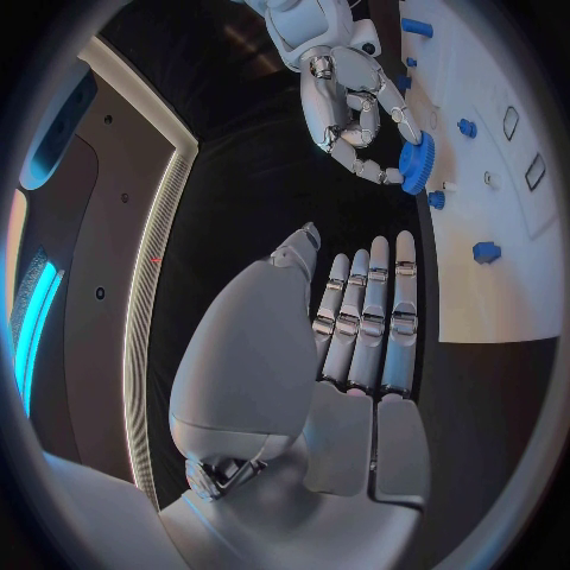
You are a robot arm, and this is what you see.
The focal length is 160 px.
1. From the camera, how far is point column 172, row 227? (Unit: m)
1.184m.
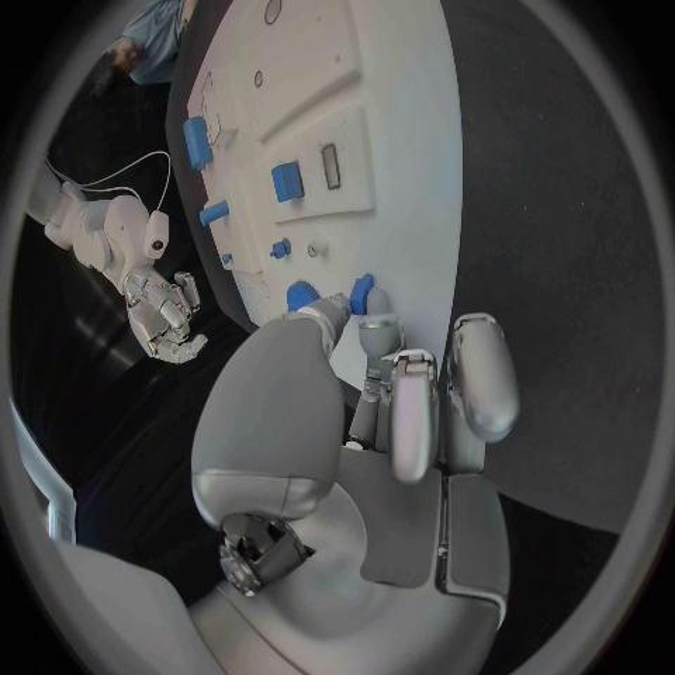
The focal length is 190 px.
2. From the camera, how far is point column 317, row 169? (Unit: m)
0.111m.
